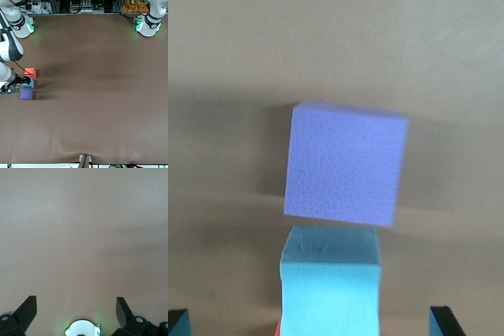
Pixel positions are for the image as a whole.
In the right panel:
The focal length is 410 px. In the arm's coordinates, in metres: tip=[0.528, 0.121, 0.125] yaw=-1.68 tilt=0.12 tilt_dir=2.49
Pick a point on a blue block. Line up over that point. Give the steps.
Blue block: at (329, 303)
Spot straight below the gripper: (324, 248)
Gap right in the picture ≈ 0.004 m
Gap up in the picture ≈ -0.027 m
Picture right, in the arm's axes = (cos(yaw), sin(yaw)) = (cos(-1.68), sin(-1.68)) = (-0.109, -0.994)
Picture up, in the arm's axes = (-sin(yaw), cos(yaw)) = (0.994, -0.109)
Move = gap right · picture right + gap up · picture up = 0.004 · (-0.109, -0.994) + (-0.027) · (0.994, -0.109) = (-0.027, -0.001) m
New position = tip + move = (0.528, 0.121) + (-0.027, -0.001) = (0.501, 0.120) m
Distance to move = √((-0.027)² + (-0.001)²) = 0.027 m
Lined up to begin with (within 0.02 m)? 0.027 ≥ 0.02, so no
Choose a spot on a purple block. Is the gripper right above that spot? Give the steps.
Purple block: at (345, 164)
Spot straight below the gripper: (324, 248)
Gap right in the picture ≈ 0.013 m
Gap up in the picture ≈ 0.048 m
Picture right, in the arm's axes = (cos(yaw), sin(yaw)) = (cos(-1.68), sin(-1.68)) = (-0.109, -0.994)
Picture up, in the arm's axes = (-sin(yaw), cos(yaw)) = (0.994, -0.109)
Move = gap right · picture right + gap up · picture up = 0.013 · (-0.109, -0.994) + 0.048 · (0.994, -0.109) = (0.046, -0.018) m
New position = tip + move = (0.528, 0.121) + (0.046, -0.018) = (0.574, 0.103) m
Distance to move = √(0.046² + (-0.018)²) = 0.049 m
Lined up (within 0.02 m)? 0.049 ≥ 0.02, so no
